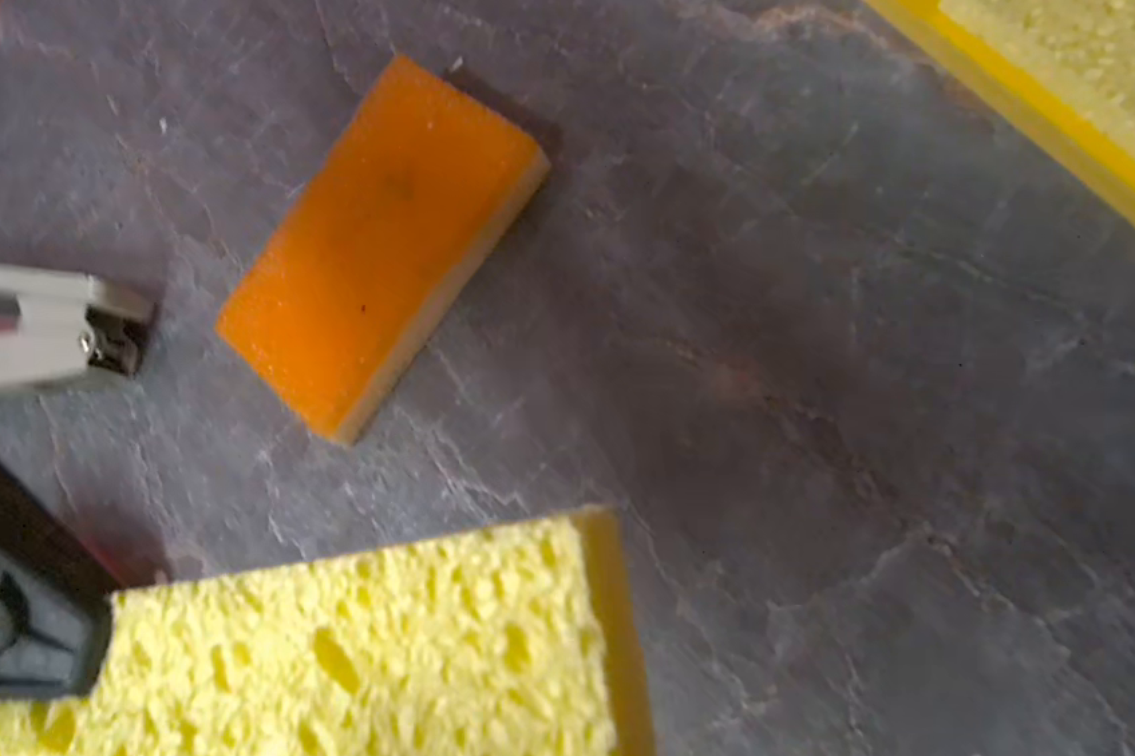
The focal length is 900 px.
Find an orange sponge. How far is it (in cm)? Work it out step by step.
Position in the image: (430, 174)
Edge pixels: (277, 393), (478, 103)
Size in the image = √((478 - 277)² + (393 - 103)²) = 353 px
True size ≈ 11.4 cm
Depth = focal length · true size / size in the image = 900 · 11.4 / 353 = 29.1 cm
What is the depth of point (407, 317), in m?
0.297
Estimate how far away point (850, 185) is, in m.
0.263
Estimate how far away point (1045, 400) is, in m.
0.228
